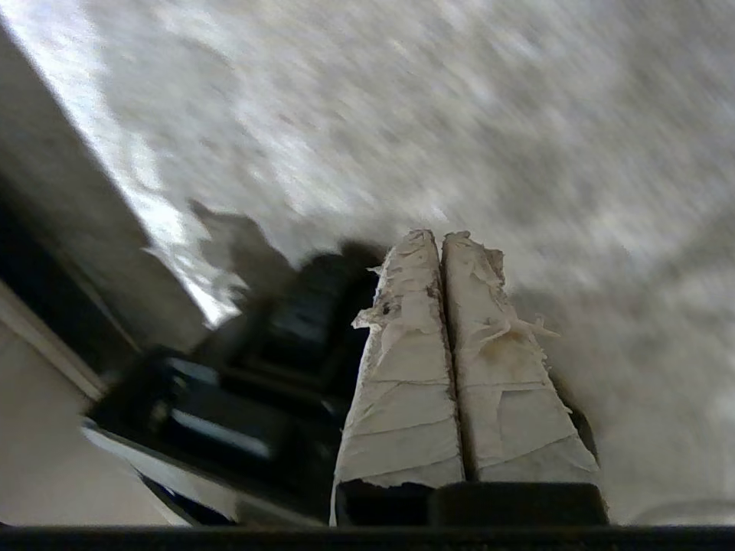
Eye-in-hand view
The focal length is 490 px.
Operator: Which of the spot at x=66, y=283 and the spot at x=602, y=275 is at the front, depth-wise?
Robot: the spot at x=602, y=275
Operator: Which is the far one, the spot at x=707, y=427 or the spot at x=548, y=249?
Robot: the spot at x=707, y=427
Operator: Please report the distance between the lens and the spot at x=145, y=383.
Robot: roughly 41.2 cm
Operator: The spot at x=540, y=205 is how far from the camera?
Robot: roughly 36.4 cm
